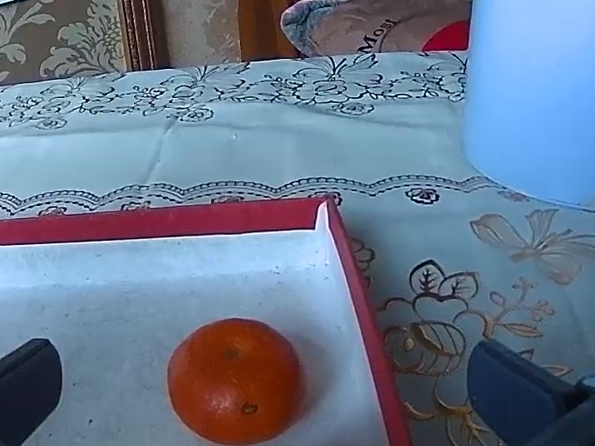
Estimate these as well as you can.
[request] If the tangerine at (233,374) and the pale blue electric kettle were accidentally swapped, on which side of the pale blue electric kettle would the tangerine at (233,374) then be, left or right?
[reply] right
[request] If the image were rotated 180 degrees in its own plane, which side of the tangerine at (233,374) would the pale blue electric kettle be on, right or left?
[reply] left
